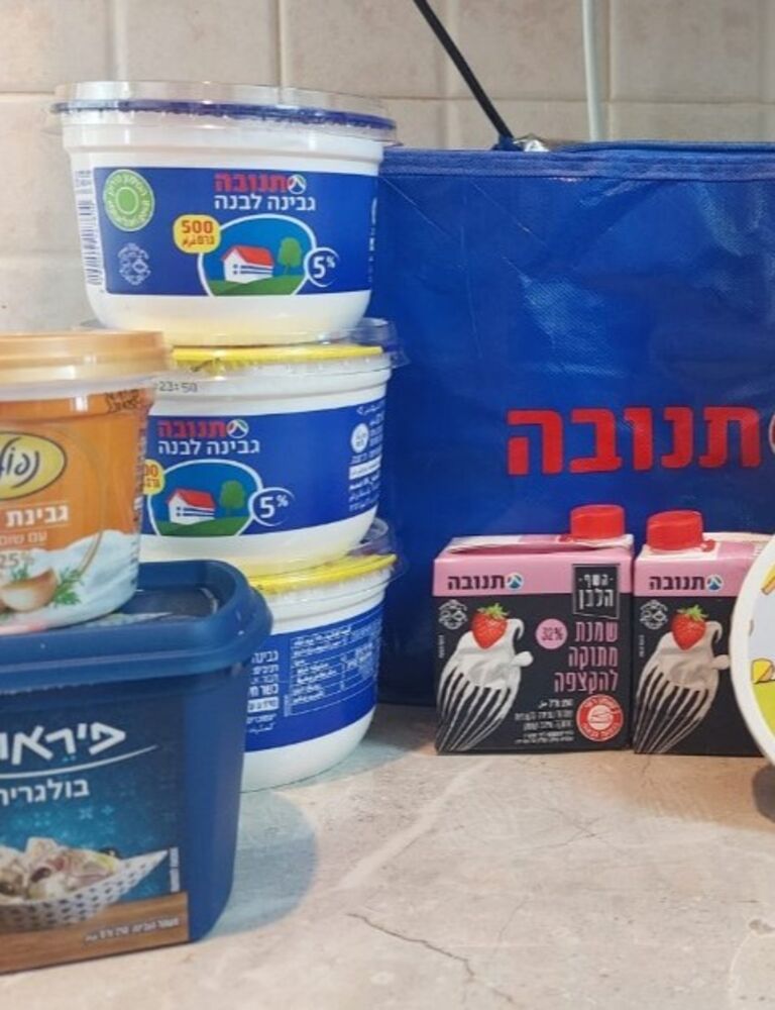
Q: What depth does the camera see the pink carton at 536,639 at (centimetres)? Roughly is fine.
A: roughly 74 cm
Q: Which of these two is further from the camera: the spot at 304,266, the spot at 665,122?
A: the spot at 665,122
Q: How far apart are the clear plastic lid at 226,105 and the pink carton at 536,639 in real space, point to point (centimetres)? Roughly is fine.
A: roughly 22 cm
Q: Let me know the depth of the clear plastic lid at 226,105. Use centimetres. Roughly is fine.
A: roughly 69 cm
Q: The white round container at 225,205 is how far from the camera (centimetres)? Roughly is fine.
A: roughly 69 cm
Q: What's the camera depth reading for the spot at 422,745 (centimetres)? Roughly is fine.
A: roughly 76 cm
